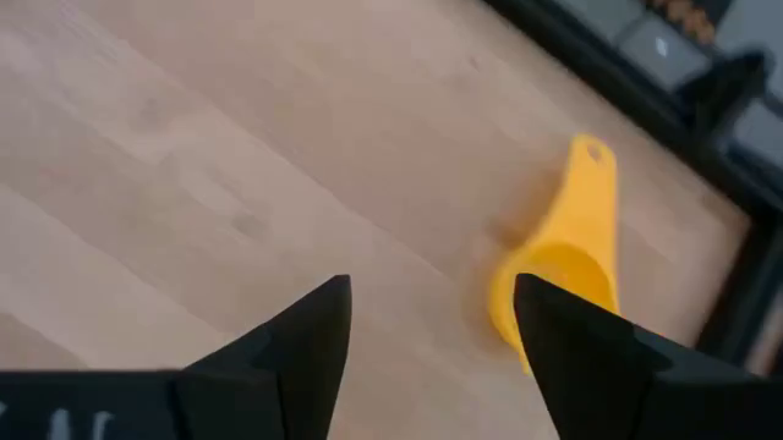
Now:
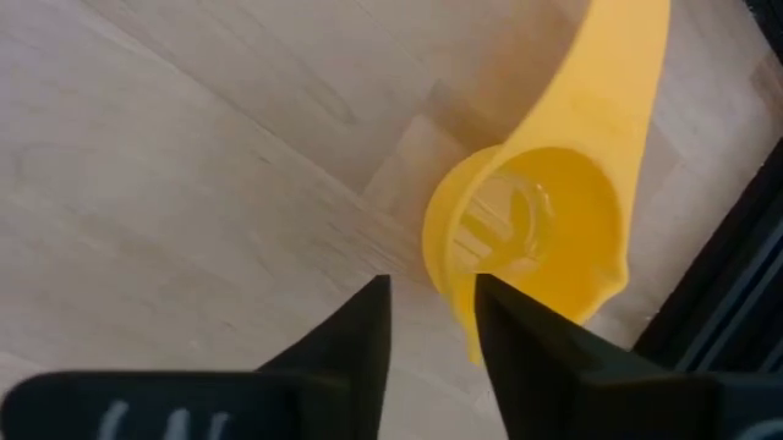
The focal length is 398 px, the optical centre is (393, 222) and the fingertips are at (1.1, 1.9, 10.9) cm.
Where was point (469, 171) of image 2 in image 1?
[510, 259]
